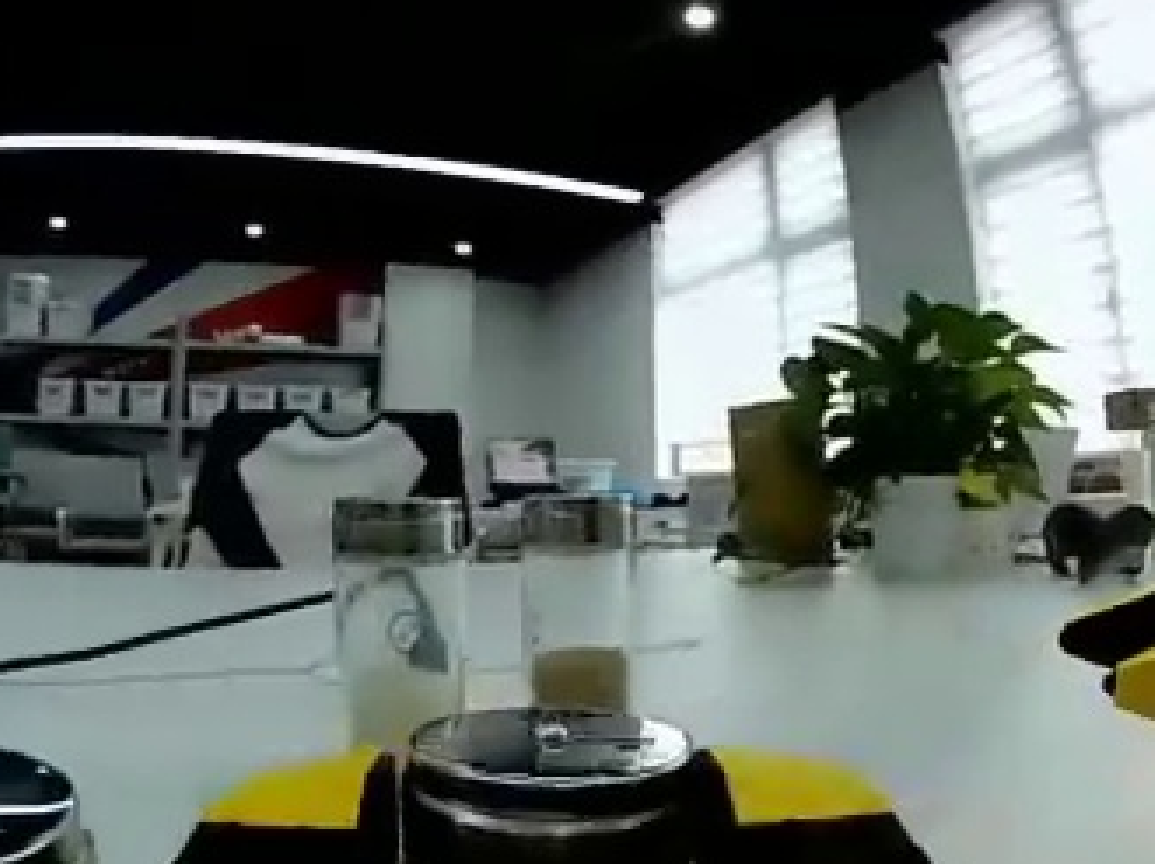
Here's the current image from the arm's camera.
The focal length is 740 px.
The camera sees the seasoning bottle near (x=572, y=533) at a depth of 32.8cm.
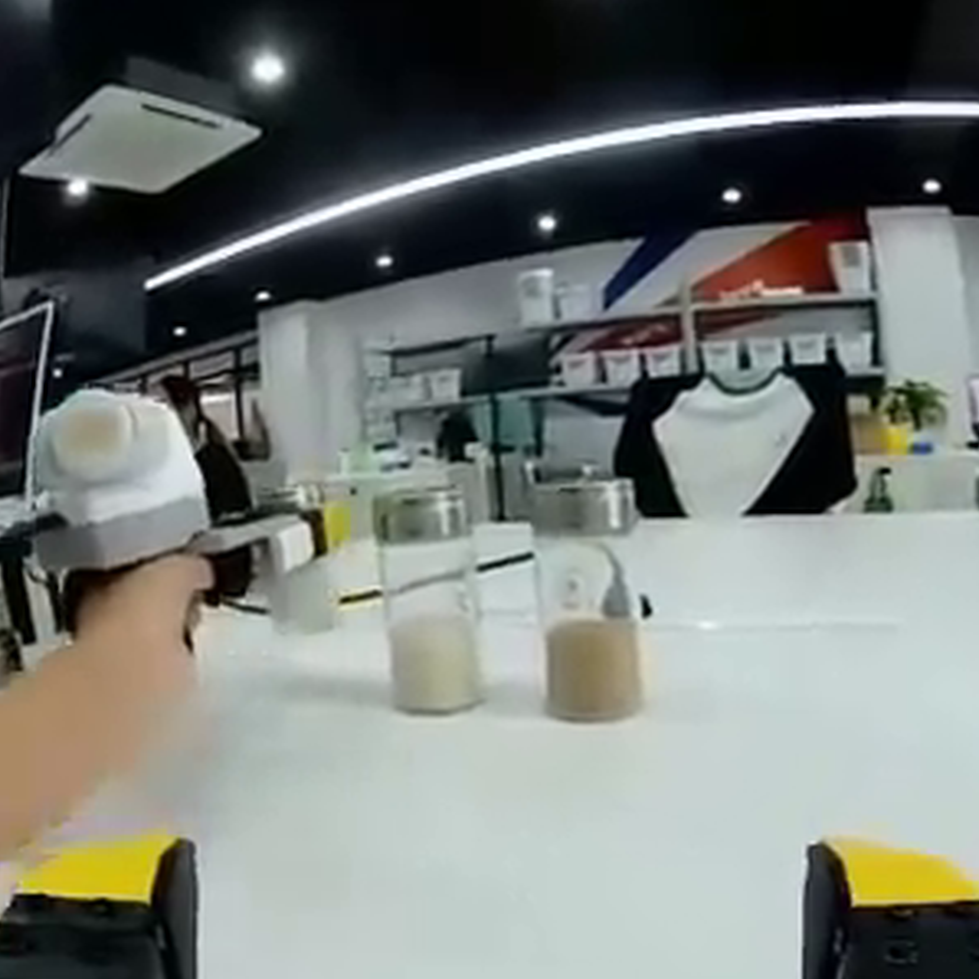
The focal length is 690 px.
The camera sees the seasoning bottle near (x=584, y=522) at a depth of 33.6cm.
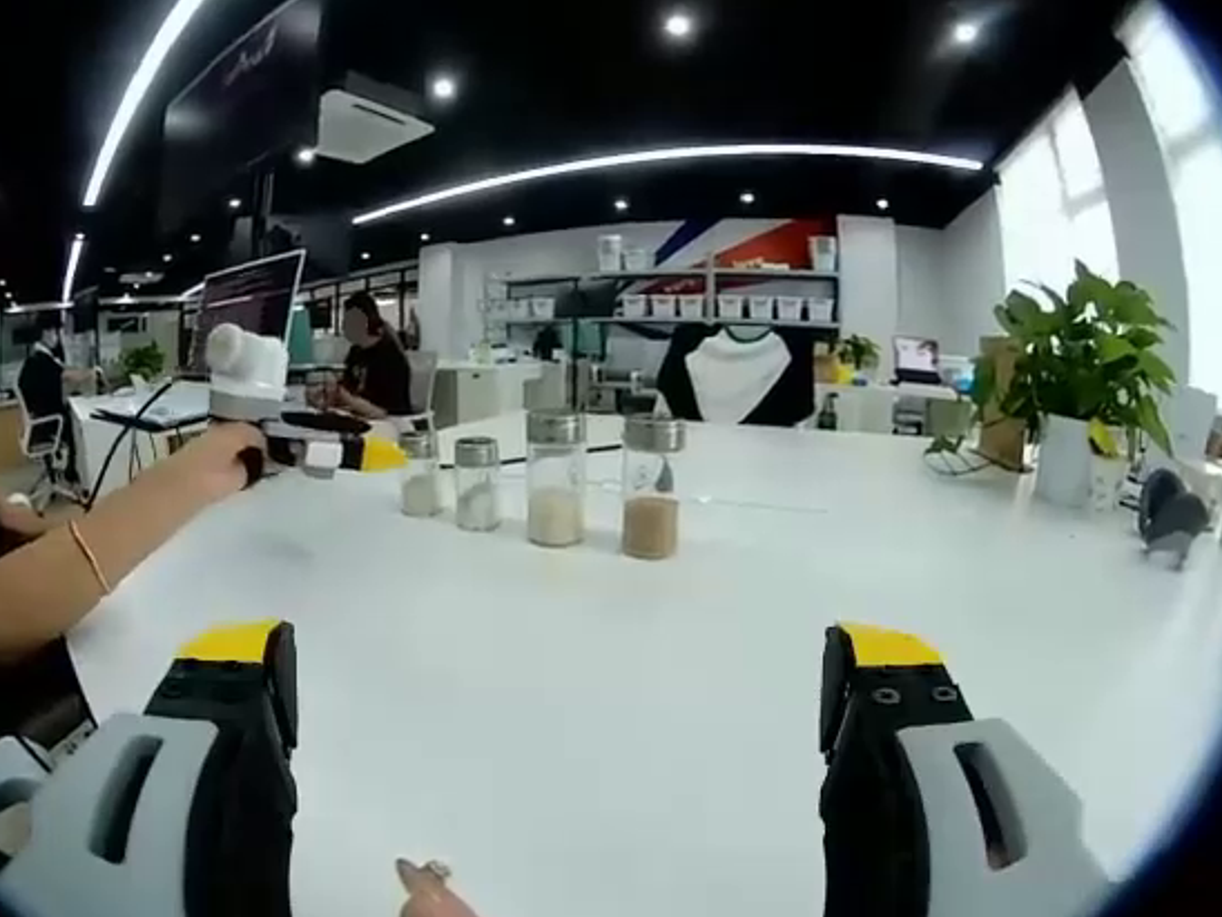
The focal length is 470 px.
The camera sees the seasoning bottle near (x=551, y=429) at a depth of 41.4cm.
